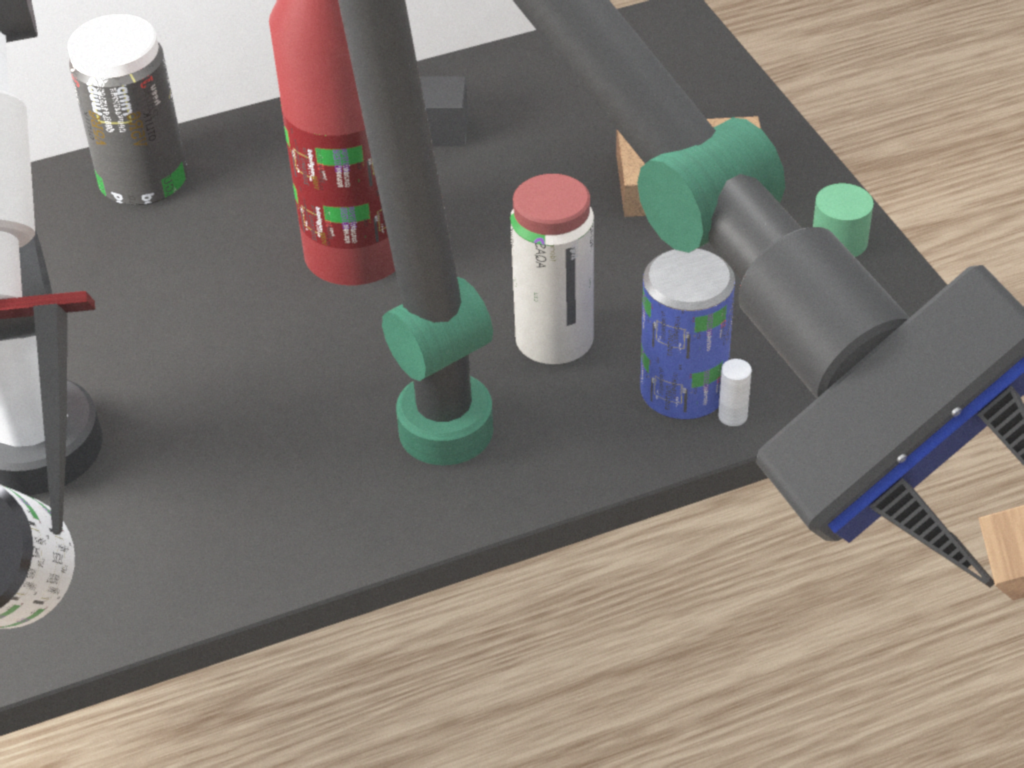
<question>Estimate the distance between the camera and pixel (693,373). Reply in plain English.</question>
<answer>Estimated at 1.34 metres.</answer>
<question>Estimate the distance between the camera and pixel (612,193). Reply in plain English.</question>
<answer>Estimated at 1.58 metres.</answer>
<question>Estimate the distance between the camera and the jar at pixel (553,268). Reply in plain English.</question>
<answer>Estimated at 1.35 metres.</answer>
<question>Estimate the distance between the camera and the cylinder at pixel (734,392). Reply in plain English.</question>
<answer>Estimated at 1.35 metres.</answer>
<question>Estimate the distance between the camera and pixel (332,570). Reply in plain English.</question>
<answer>Estimated at 1.29 metres.</answer>
